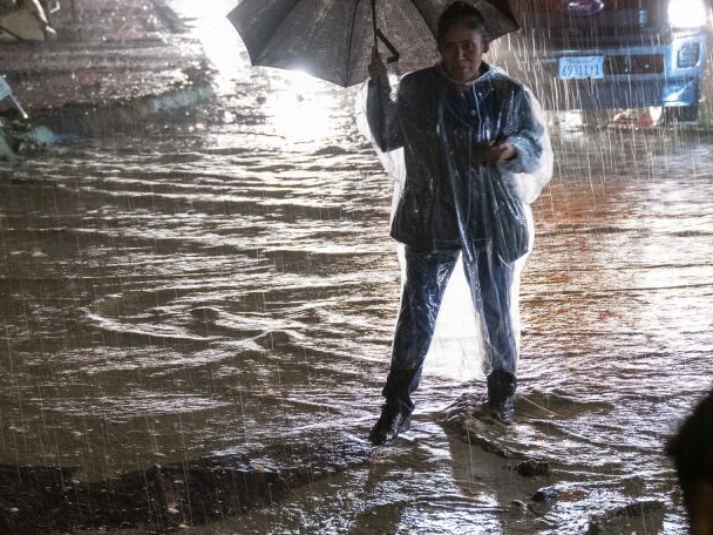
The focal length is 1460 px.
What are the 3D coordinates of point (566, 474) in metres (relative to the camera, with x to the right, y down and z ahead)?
(0.77, 0.76, 5.30)

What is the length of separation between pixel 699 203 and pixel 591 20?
3092 mm

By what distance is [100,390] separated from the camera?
648cm

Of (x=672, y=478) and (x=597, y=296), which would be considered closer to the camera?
(x=672, y=478)

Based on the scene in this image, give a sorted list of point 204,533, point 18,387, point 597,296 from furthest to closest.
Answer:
point 597,296, point 18,387, point 204,533

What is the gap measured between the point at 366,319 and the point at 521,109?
2.22m

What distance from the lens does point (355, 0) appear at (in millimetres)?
5753

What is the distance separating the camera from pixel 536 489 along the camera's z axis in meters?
5.18

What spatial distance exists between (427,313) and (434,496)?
822 mm

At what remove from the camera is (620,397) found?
613 cm

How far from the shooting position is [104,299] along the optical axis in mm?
7997

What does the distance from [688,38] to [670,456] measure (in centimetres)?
1069

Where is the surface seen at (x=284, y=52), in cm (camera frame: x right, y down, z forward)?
(-28, -86, 587)

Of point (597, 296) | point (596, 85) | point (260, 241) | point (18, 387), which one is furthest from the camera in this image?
point (596, 85)

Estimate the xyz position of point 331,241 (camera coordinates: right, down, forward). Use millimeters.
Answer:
(-155, -165, 9182)

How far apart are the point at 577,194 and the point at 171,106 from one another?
603cm

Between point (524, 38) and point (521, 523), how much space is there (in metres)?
8.02

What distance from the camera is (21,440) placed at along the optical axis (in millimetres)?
5828

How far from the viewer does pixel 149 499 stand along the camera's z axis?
17.1 feet

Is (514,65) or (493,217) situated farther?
(514,65)

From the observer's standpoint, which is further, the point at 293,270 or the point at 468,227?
the point at 293,270

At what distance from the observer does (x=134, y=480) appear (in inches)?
212

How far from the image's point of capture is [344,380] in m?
6.58
